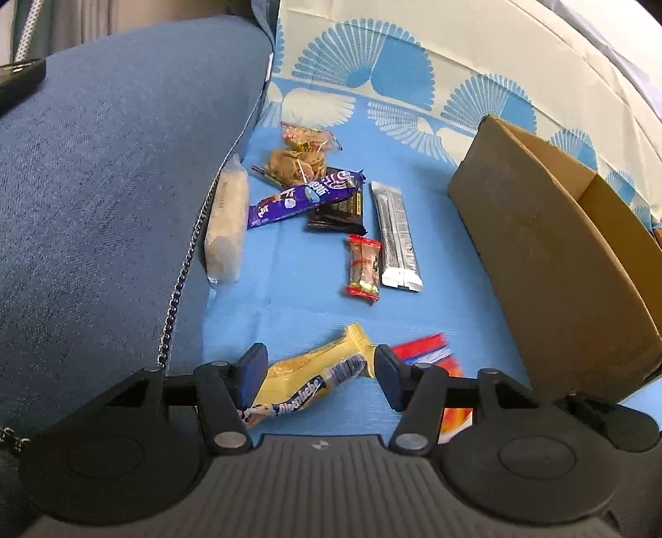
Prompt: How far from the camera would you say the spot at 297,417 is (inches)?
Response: 7.0 inches

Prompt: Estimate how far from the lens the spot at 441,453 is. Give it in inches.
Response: 2.1 inches

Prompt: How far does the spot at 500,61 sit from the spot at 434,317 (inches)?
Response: 24.1 inches

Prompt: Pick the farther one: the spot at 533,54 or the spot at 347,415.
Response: the spot at 533,54

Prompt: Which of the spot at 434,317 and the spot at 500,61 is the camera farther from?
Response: the spot at 500,61

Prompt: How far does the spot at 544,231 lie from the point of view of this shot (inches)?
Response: 8.8 inches

